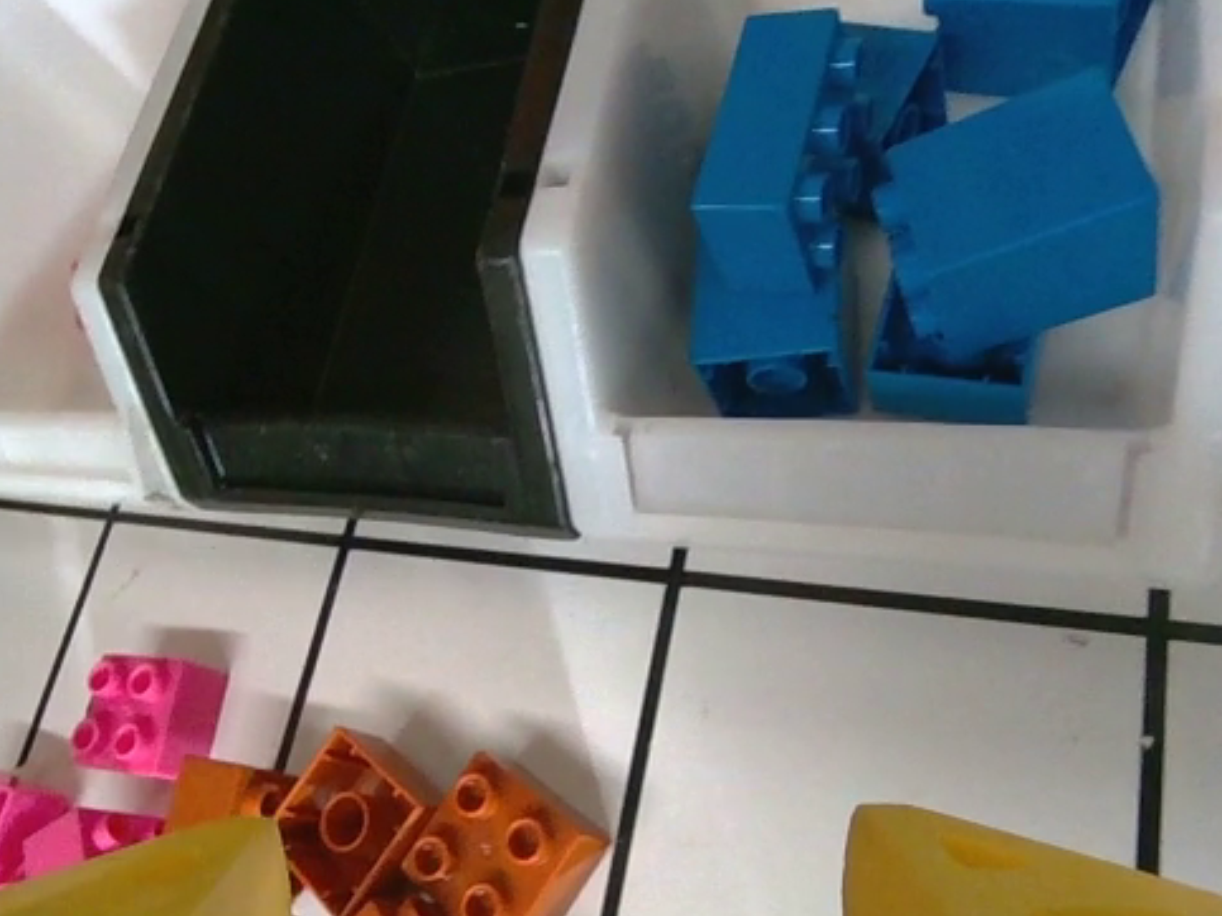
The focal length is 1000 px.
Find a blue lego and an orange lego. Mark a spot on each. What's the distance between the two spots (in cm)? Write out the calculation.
Blue lego: at (1020, 213), depth ≈ 17.3 cm
Orange lego: at (502, 854), depth ≈ 21.1 cm
Difference across the image ≈ 15.5 cm
Depth difference = 21.1 − 17.3 = 3.8 cm
Total distance = √(difference across the image² + depth difference²) = √(15.5² + 3.8²) = 16.0 cm
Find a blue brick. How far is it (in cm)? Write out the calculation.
Location: (912, 383)
Edge pixels: (875, 346), (1033, 381)
Size in the image = √((1033 − 875)² + (381 − 346)²) = 162 px
True size ≈ 3.2 cm
Distance from the camera = focal length × true size / size in the image = 1000 × 3.2 / 162 = 19.8 cm
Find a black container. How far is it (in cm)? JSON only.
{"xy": [312, 282], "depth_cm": 30.2}
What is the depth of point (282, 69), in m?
0.286
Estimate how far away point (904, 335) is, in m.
0.213
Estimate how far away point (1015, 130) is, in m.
0.180
